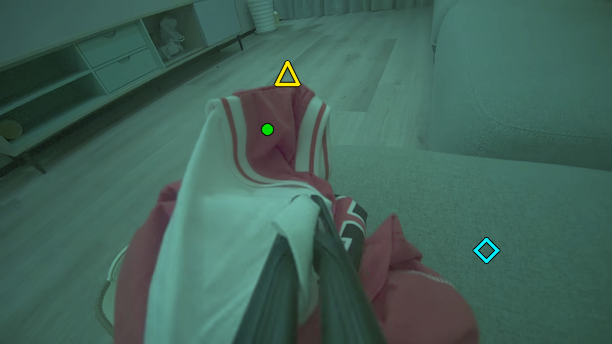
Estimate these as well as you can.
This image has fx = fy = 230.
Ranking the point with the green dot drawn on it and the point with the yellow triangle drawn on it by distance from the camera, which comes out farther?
the point with the yellow triangle drawn on it
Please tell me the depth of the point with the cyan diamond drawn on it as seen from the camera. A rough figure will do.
17 centimetres
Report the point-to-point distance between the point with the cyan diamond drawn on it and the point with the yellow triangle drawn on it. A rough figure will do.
171 centimetres
